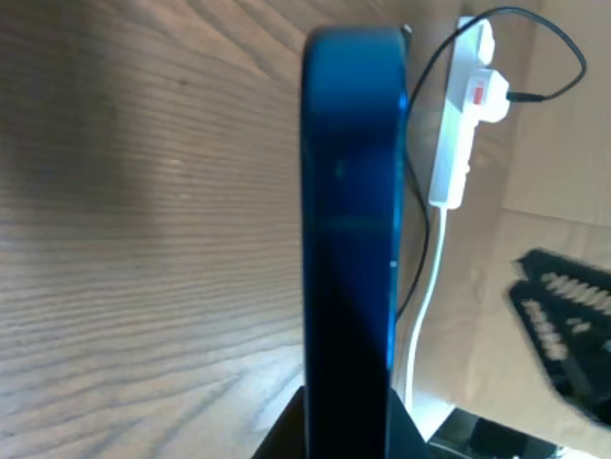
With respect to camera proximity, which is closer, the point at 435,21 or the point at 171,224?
the point at 171,224

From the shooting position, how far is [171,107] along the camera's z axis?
22.7cm

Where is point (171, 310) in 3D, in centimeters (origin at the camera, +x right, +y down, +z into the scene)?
(-6.6, 4.0, 25.1)

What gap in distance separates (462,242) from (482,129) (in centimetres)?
16.8

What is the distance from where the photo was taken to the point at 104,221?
21.0cm

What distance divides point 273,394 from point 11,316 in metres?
0.20

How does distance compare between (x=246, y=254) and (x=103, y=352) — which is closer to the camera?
(x=103, y=352)

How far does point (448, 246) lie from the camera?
64.9 cm

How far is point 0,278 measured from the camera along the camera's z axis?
180 mm

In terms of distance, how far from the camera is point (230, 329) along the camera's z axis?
294mm

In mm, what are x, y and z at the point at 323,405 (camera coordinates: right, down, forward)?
(2, 22, 61)

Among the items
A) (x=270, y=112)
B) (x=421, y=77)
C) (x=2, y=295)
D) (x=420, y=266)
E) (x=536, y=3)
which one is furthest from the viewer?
(x=536, y=3)

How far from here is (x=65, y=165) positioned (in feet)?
0.63

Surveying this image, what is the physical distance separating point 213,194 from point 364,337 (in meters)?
0.21

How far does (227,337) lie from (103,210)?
116mm

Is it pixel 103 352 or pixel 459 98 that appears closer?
pixel 103 352

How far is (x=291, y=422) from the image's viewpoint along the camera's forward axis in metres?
0.07

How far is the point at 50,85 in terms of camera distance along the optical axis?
18.1 cm

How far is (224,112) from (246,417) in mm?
196

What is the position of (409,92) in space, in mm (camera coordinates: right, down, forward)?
(95, -124, 442)

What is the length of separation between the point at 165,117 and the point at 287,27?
10.0 centimetres

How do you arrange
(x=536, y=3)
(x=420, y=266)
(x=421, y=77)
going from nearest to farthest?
(x=421, y=77) → (x=420, y=266) → (x=536, y=3)

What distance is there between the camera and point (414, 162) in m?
0.48
